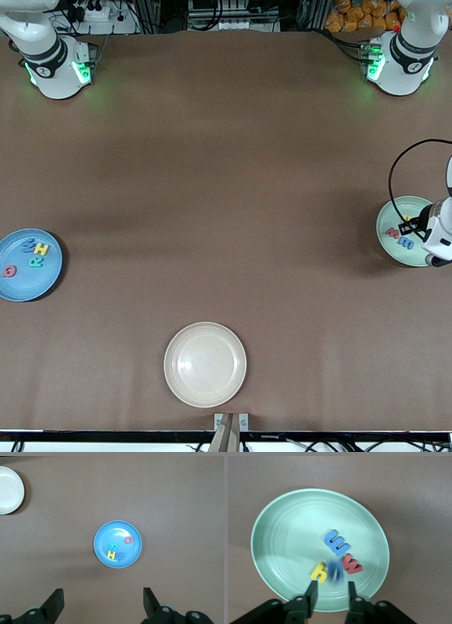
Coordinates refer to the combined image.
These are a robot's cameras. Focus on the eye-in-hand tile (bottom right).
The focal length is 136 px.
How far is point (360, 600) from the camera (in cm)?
11.6
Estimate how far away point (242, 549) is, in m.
0.23
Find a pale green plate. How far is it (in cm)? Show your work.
Location: (280, 526)
Opposite edges: (254, 525), (386, 574)
Span in the image = √((386 - 254)² + (574 - 525)²) = 141 px
Physical span ≈ 19.4 cm
Distance = focal length × physical span / span in the image = 136 × 19.4 / 141 = 18.7 cm
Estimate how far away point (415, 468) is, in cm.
16.4
